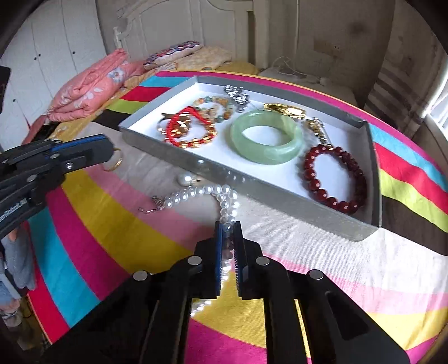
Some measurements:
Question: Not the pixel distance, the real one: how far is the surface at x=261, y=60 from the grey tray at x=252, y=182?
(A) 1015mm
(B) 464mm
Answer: A

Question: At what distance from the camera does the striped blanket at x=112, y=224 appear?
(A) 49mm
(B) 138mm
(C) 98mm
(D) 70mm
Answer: B

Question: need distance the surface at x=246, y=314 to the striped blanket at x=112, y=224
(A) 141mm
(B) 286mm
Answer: A

